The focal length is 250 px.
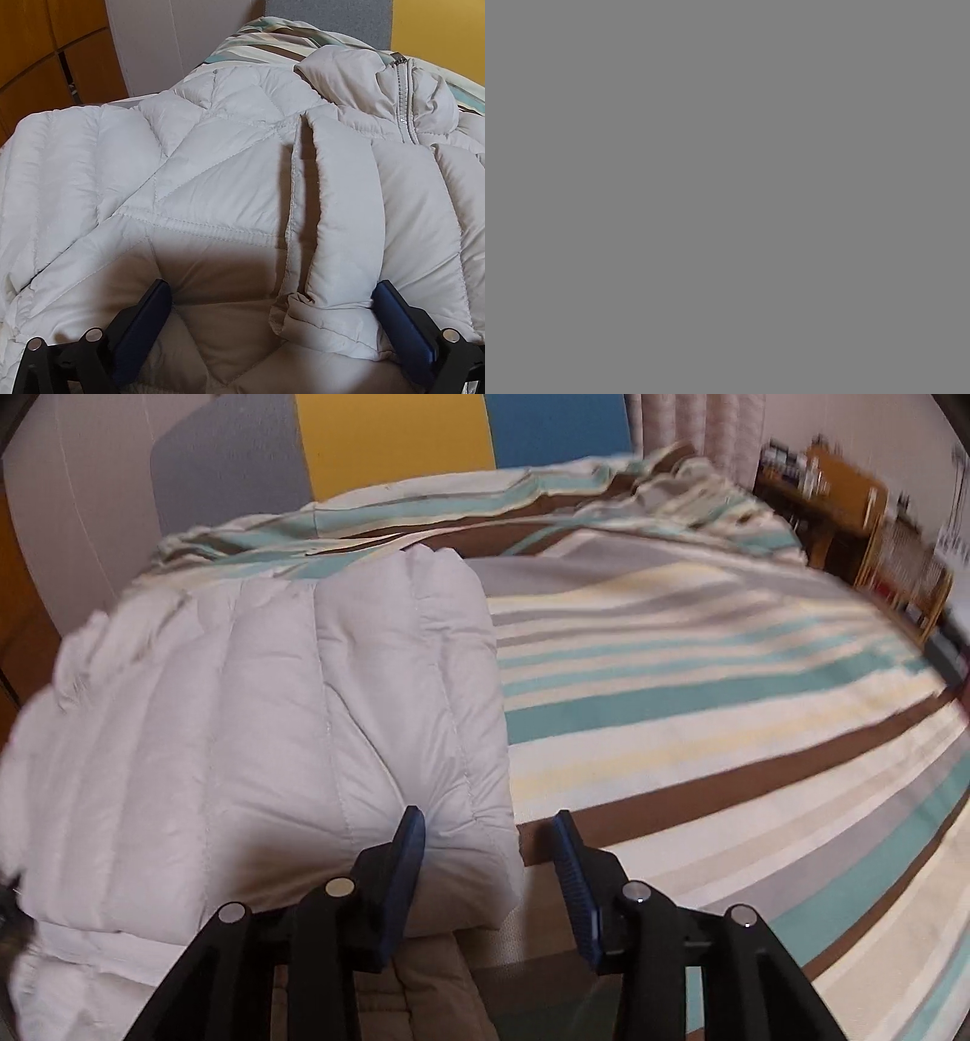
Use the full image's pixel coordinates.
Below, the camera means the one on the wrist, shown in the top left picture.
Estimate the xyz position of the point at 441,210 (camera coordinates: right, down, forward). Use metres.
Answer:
(0.096, 0.005, 0.092)

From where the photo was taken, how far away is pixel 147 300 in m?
0.083

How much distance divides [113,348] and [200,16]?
1.258 metres

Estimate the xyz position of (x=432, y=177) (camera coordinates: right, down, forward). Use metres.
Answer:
(0.105, -0.013, 0.109)

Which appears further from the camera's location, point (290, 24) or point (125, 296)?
point (290, 24)

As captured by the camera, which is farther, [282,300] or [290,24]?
[290,24]

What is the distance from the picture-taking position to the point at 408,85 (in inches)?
5.81

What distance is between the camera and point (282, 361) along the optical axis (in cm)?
7.2

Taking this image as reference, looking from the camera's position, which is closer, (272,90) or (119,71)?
(272,90)

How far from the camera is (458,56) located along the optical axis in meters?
0.450

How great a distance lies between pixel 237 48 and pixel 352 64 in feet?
1.167

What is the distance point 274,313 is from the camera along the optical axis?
3.26 inches

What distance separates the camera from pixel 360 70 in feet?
0.529

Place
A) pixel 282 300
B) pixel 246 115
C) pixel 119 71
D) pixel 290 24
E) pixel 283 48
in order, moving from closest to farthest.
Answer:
pixel 282 300 → pixel 246 115 → pixel 283 48 → pixel 290 24 → pixel 119 71

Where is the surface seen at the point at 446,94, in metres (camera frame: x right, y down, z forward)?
(0.171, -0.095, 0.146)

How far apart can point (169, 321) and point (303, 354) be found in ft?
0.186

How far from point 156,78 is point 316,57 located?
1.322 m

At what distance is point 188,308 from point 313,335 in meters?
0.054

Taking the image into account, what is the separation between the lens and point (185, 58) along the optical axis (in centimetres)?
111.7

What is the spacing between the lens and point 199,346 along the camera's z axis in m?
0.084

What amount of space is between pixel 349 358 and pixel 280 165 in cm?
9.3

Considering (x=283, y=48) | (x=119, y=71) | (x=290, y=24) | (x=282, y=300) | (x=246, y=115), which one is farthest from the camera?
(x=119, y=71)

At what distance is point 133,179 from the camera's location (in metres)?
0.122
